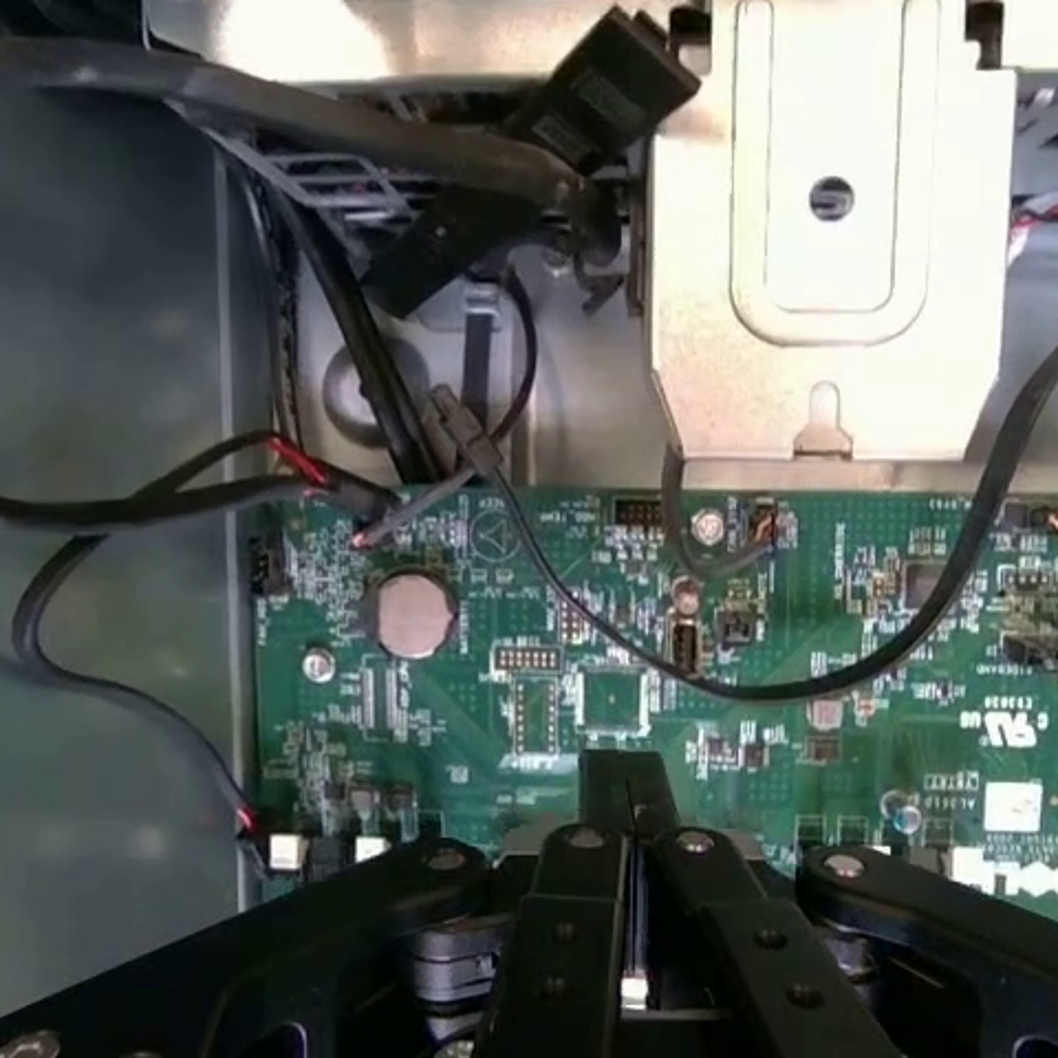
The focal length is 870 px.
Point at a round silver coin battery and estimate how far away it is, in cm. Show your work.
Position in the image: (413, 611)
Opposite edges: (362, 613), (457, 613)
Size in pixels = 457 - 362 = 95 px
True size ≈ 2.3 cm
Distance = focal length · true size / size in pixels = 870 · 2.3 / 95 = 21.1 cm
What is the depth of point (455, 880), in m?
0.10
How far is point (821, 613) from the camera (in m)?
0.21
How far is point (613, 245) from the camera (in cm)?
15.7
